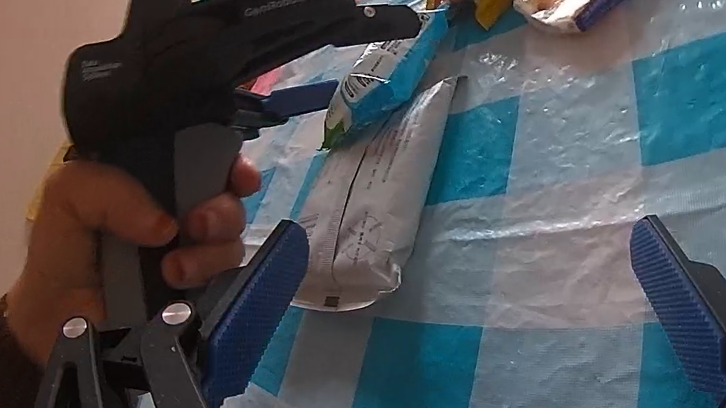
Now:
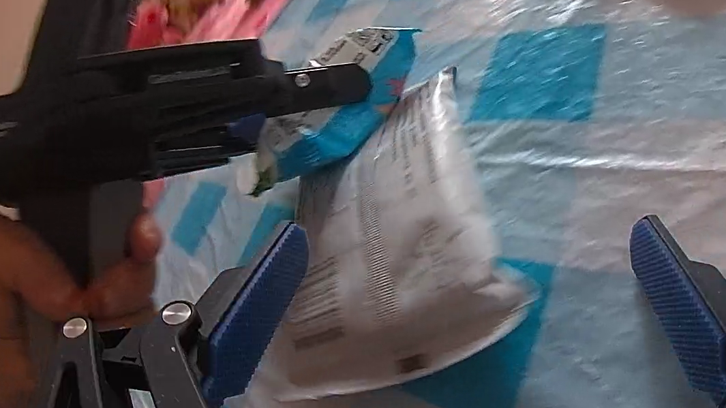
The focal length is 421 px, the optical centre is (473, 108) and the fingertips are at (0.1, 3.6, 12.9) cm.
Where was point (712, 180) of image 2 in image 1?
[612, 233]
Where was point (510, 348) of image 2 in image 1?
[452, 401]
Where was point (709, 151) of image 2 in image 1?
[610, 205]
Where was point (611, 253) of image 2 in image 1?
[527, 312]
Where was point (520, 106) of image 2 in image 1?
[447, 189]
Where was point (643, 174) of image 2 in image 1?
[551, 236]
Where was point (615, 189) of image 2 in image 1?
[528, 254]
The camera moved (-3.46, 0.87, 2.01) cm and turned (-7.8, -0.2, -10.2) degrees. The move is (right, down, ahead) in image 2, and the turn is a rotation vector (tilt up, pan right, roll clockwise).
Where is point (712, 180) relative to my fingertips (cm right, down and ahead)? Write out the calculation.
In image 1: (612, 233)
Lens distortion: too large to triangulate
Depth ≈ 11.7 cm
Right of the camera ≈ 7.6 cm
Down from the camera ≈ 2.3 cm
Offset = (right, down, depth) - fingertips = (7.6, 2.3, 11.7) - (0.1, 3.6, 12.9) = (7.5, -1.3, -1.2) cm
Between the fingers? no
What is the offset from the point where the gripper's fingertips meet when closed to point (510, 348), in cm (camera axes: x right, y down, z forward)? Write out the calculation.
In image 1: (452, 401)
Lens distortion: too large to triangulate
Depth ≈ 11.3 cm
Right of the camera ≈ 1.1 cm
Down from the camera ≈ 7.3 cm
Offset = (right, down, depth) - fingertips = (1.1, 7.3, 11.3) - (0.1, 3.6, 12.9) = (1.0, 3.7, -1.6) cm
Between the fingers? no
